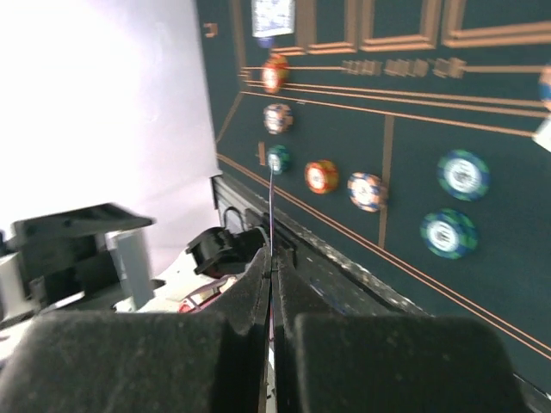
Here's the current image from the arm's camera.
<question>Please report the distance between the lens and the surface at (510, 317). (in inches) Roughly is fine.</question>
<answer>Roughly 10 in from the viewpoint.</answer>
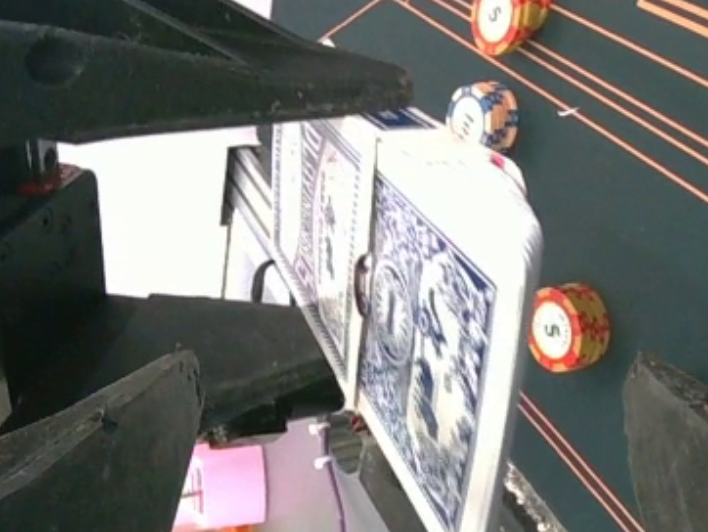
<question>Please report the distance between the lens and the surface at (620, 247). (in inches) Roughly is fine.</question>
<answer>Roughly 13 in from the viewpoint.</answer>
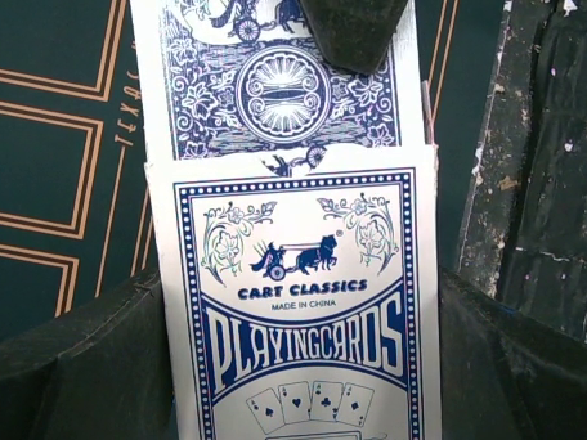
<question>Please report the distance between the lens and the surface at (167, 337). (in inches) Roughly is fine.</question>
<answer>Roughly 5 in from the viewpoint.</answer>
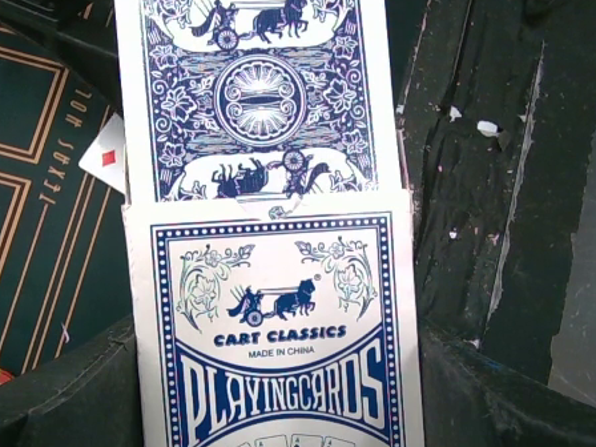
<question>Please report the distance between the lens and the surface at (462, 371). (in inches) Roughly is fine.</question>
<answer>Roughly 4 in from the viewpoint.</answer>
